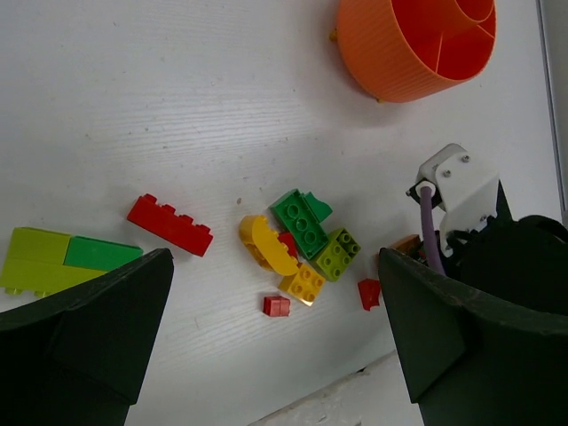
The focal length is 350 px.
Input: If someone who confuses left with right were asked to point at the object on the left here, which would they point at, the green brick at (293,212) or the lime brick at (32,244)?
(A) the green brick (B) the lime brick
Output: A
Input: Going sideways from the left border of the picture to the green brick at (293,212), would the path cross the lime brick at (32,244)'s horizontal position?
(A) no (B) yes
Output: B
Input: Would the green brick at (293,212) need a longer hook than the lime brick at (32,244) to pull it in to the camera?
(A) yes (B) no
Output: A
